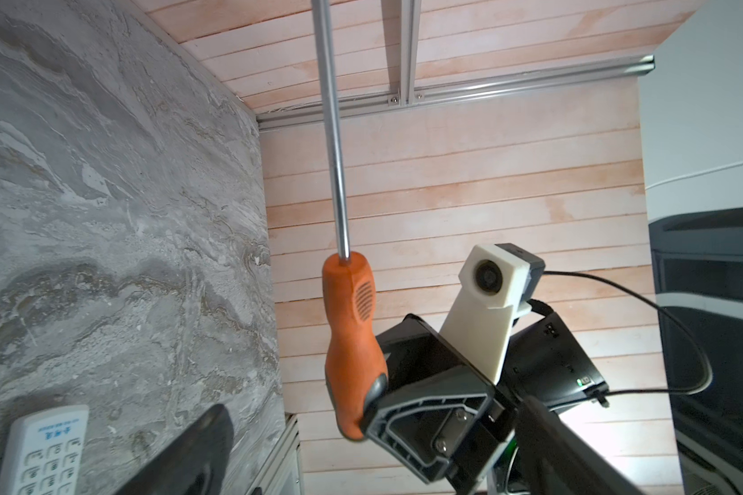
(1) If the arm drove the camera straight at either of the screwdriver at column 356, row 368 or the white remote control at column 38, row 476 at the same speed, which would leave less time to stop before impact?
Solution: the screwdriver
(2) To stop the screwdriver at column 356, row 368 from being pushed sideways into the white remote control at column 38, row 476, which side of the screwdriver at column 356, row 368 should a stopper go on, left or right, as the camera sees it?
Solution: left
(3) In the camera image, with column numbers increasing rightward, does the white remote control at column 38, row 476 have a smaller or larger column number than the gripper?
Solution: smaller
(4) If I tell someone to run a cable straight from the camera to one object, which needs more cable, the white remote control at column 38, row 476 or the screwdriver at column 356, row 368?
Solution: the white remote control
